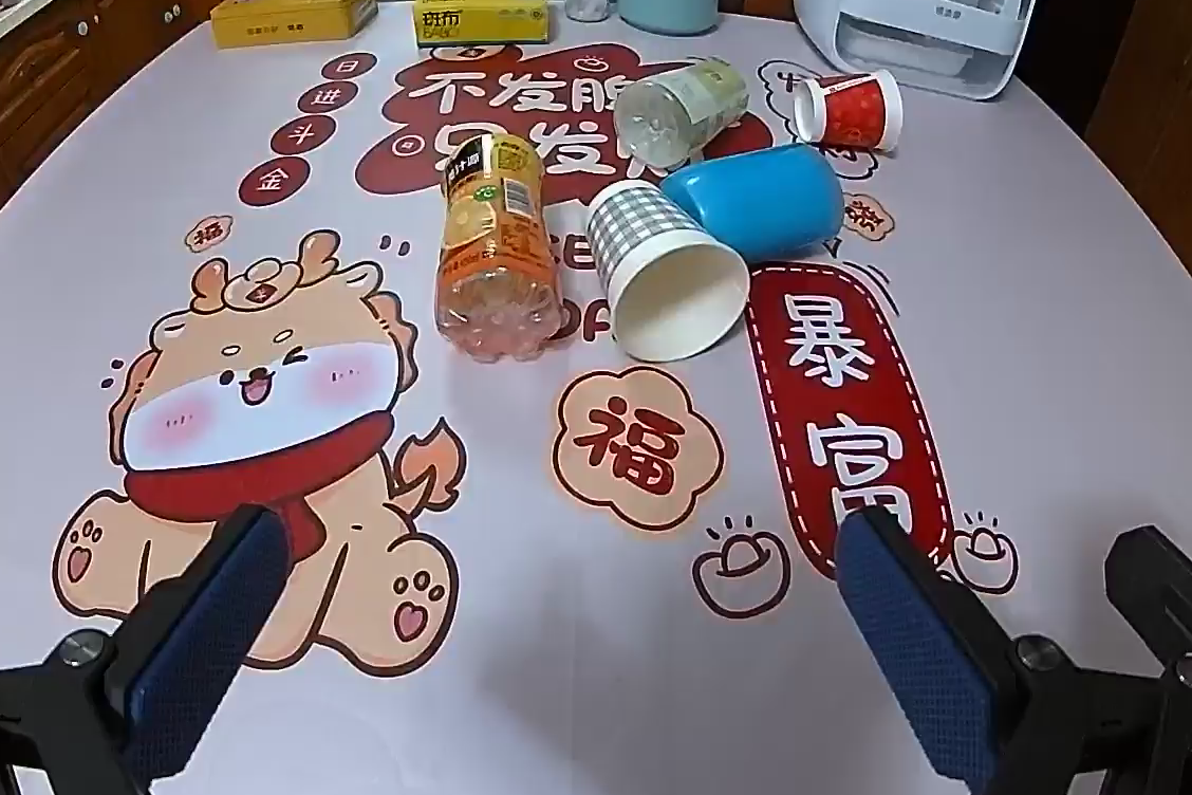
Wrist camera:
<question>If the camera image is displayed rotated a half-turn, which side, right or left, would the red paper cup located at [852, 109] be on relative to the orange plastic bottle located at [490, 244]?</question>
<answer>left</answer>
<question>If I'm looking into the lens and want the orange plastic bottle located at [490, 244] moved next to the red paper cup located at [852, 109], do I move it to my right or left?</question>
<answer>left</answer>
